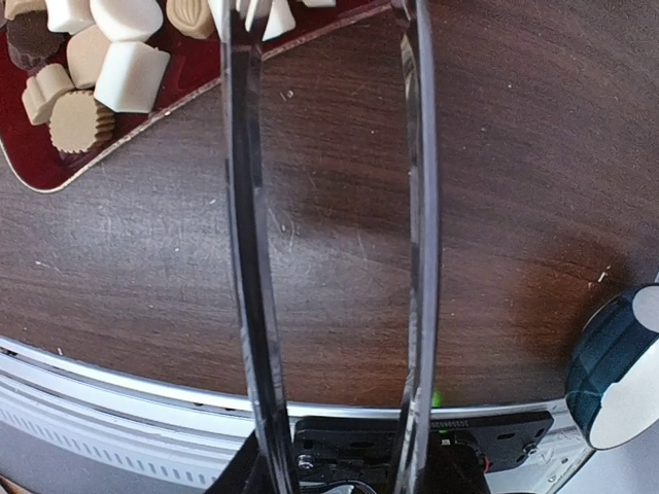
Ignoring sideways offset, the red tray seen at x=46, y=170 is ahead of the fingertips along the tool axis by 7 cm.
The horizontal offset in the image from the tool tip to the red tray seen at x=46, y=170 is 14 cm to the left.
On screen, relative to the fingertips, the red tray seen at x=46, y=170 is higher.
